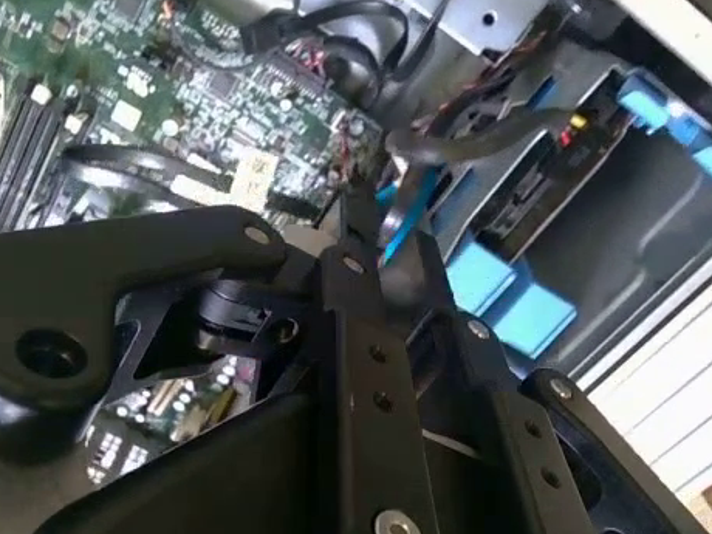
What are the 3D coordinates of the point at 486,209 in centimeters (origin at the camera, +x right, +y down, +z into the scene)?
(4.7, -2.0, 21.9)

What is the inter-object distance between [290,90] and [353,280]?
235 mm

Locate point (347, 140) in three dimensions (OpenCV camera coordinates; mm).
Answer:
(-5, -70, 336)

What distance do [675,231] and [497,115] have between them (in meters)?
0.081

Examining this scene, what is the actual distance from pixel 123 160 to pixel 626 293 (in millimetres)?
193

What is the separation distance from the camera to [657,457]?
0.473 meters

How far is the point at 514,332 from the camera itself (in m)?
0.232

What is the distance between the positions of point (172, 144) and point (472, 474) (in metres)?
0.291

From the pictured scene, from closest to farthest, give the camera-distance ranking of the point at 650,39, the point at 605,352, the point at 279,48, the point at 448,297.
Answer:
the point at 448,297
the point at 650,39
the point at 605,352
the point at 279,48

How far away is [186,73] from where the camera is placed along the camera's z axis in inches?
12.65

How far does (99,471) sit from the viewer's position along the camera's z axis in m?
0.406

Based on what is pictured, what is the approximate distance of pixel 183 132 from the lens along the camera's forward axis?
1.103ft

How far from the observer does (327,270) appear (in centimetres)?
11.1

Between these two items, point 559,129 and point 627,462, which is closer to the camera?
point 627,462

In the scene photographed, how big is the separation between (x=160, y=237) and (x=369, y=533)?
55mm

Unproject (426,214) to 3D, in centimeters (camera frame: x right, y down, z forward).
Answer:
(3.0, -2.3, 26.5)

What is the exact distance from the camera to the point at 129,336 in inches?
3.54

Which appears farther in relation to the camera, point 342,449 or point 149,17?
point 149,17

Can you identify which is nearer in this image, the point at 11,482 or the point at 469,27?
the point at 11,482

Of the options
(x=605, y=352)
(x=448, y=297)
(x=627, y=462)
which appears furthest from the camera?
(x=605, y=352)

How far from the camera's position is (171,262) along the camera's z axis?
90mm

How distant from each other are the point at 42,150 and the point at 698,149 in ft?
1.031

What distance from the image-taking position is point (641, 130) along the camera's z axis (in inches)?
11.16
